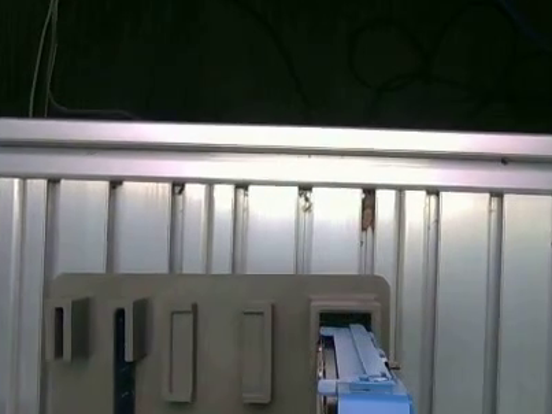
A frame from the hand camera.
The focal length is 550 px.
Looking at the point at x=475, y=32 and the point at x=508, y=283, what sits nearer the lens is the point at x=508, y=283.
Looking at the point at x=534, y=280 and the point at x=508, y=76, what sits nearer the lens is the point at x=534, y=280.
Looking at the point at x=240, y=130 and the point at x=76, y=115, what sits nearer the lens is the point at x=240, y=130.
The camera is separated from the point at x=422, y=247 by 33 cm.
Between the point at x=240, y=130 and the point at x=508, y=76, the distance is 99 cm.
